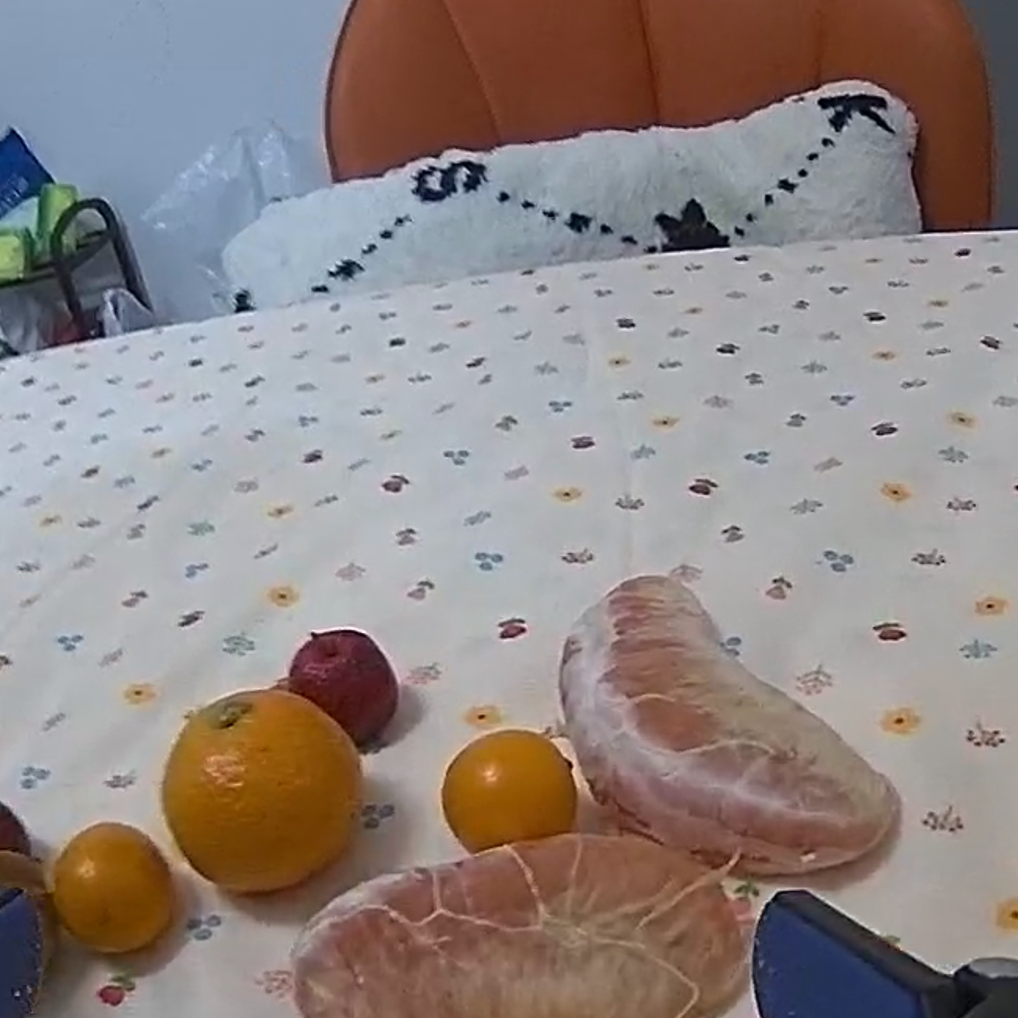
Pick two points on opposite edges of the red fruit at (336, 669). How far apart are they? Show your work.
Physical size ≈ 2.5 cm
Opposite edges: (305, 643), (392, 715)
Size in the image = √((392 − 305)² + (715 − 643)²) = 113 px
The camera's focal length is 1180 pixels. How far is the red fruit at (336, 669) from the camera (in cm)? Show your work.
Distance = focal length × physical size / size in the image = 1180 × 2.5 / 113 = 26.1 cm
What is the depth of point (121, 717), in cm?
28.5
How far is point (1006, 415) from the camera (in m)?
0.31
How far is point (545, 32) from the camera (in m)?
0.80
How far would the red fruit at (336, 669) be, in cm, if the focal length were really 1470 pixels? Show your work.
Distance = focal length × physical size / size in the image = 1470 × 2.5 / 113 = 32.5 cm
